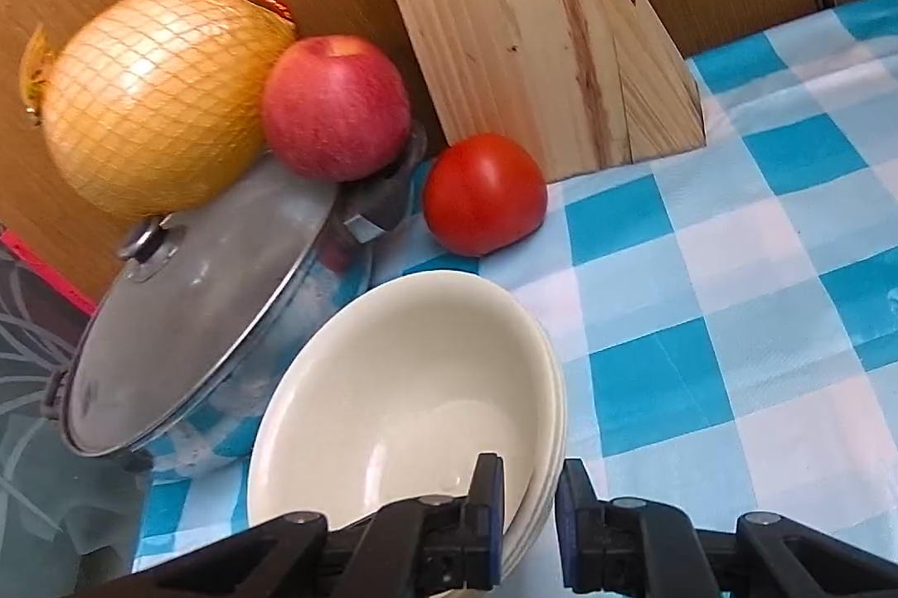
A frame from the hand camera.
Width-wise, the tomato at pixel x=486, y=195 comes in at 6.8 cm.
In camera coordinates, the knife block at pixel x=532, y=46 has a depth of 30.4 cm.
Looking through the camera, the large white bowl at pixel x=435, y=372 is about 19.6 cm away.
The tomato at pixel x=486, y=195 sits 32.0 cm from the camera.
